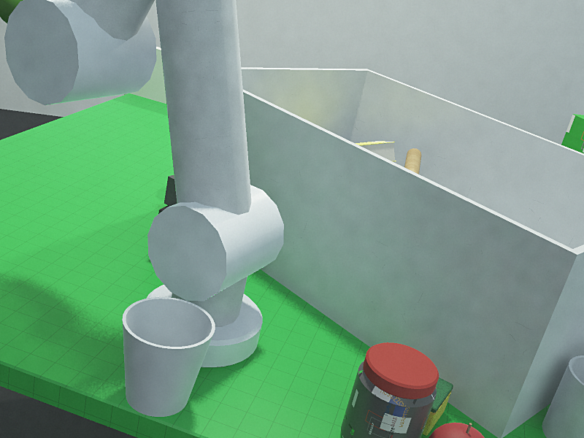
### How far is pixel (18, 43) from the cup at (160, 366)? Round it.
13 inches

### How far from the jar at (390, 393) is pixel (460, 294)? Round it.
7 inches

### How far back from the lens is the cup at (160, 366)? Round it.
25 inches

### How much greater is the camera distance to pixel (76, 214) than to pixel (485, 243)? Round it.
11 inches

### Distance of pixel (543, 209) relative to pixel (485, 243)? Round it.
16 inches

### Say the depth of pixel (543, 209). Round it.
43 inches

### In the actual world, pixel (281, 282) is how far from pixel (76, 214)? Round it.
12 inches

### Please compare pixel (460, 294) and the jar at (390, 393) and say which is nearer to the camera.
the jar at (390, 393)

